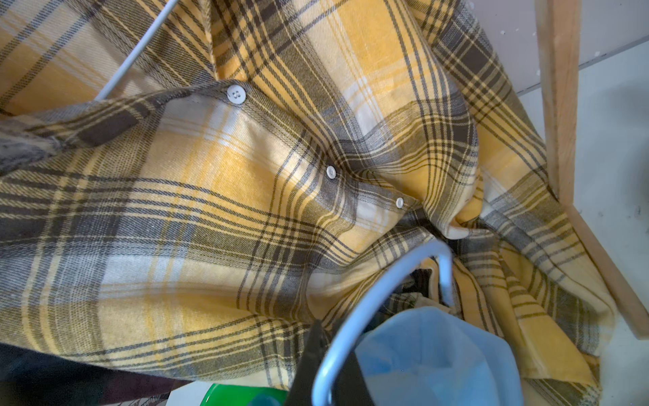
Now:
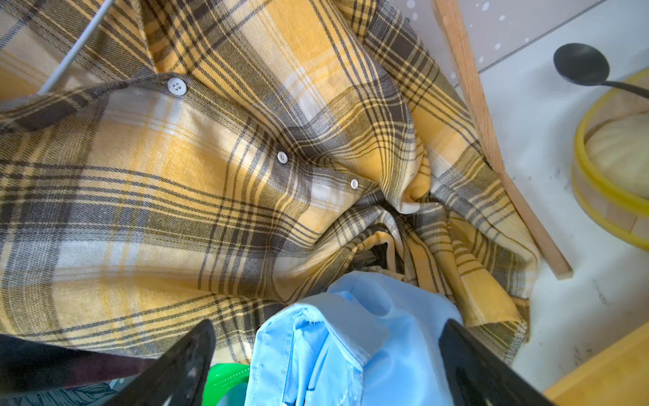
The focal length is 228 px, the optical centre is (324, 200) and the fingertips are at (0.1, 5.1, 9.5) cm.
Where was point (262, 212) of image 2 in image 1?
[304, 228]
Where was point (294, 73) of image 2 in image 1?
[355, 83]
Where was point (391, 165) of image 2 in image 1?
[441, 185]
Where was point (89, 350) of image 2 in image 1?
[129, 371]
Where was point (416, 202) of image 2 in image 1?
[463, 227]
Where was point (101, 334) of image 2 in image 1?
[143, 355]
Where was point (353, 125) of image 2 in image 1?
[408, 141]
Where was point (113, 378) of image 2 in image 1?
[148, 395]
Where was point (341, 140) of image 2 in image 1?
[393, 156]
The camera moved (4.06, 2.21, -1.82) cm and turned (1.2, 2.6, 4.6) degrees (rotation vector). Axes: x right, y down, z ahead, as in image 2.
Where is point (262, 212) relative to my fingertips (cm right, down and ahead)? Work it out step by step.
In image 1: (304, 228)
Lens distortion: small
With the camera's turn undone = (304, 228) rotated by (-1.2, -2.6, -4.6) degrees = (296, 235)
Shift in x = 296 - 262 = 34 px
Pixels from centre = 296 - 324 = -28 px
Depth = (focal length * move right - pixels from centre * move ahead) / shift = (228 * 4.06 - (-28) * (-1.82)) / 34 = (925.68 - 50.96) / 34 = 874.72 / 34 = 25.7 cm
Right of the camera: about -7.1 cm
Down from the camera: about 1.2 cm
Offset = (right, down, depth) - fingertips = (-7.1, 1.2, 25.7) - (0.1, 5.1, 9.5) = (-7.2, -3.9, 16.2) cm
Between the fingers? no
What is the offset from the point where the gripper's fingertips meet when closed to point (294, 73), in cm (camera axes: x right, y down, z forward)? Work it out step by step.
In image 1: (355, 83)
Lens distortion: small
With the camera's turn undone = (355, 83) rotated by (-1.2, -2.6, -4.6) degrees = (335, 88)
Shift in x = 335 - 294 = 41 px
Pixels from centre = 335 - 324 = 11 px
Depth = (focal length * move right - pixels from centre * move ahead) / shift = (228 * 4.06 - 11 * (-1.82)) / 41 = (925.68 - (-20.02)) / 41 = 945.7 / 41 = 23.1 cm
Right of the camera: about -3.1 cm
Down from the camera: about -12.0 cm
Offset = (right, down, depth) - fingertips = (-3.1, -12.0, 23.1) - (0.1, 5.1, 9.5) = (-3.2, -17.1, 13.6) cm
Between the fingers? no
